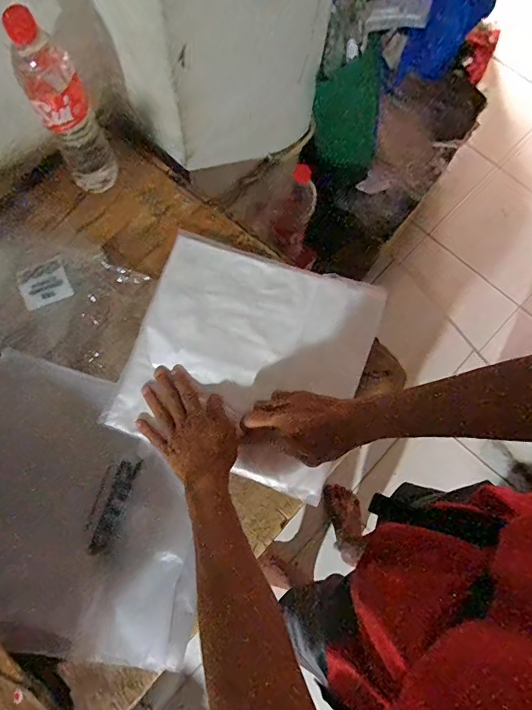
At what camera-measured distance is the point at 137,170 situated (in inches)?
25.88

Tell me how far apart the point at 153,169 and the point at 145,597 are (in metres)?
0.588

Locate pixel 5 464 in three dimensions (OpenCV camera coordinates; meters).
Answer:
(-0.308, 0.130, 0.470)

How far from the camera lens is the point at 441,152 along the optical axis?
1.241 meters

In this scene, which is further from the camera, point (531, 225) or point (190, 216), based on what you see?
point (531, 225)

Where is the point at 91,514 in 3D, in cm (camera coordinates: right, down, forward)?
(-21.3, 19.4, 48.5)

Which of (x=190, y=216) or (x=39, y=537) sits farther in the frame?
(x=190, y=216)

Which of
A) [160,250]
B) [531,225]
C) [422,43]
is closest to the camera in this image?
[160,250]

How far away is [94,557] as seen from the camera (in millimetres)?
465

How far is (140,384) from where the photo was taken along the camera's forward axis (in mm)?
539

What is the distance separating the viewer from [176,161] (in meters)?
0.683

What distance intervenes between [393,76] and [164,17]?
0.722 meters

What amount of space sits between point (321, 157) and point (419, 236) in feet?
1.816

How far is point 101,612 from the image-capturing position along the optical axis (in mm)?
438

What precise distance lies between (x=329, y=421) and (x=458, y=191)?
1.638 metres

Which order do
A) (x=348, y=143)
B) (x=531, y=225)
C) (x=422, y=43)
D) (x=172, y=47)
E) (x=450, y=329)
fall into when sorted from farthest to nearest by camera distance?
(x=531, y=225) > (x=450, y=329) > (x=348, y=143) > (x=422, y=43) > (x=172, y=47)

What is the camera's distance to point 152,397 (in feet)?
1.754

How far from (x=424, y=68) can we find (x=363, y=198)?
14.16 inches

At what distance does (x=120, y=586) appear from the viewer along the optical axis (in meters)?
0.458

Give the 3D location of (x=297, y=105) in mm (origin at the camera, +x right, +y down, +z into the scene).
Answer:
(54, -458, 853)

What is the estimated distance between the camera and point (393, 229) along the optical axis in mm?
1390

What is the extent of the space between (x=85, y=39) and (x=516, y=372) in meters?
0.657

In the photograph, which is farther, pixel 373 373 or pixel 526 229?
pixel 526 229
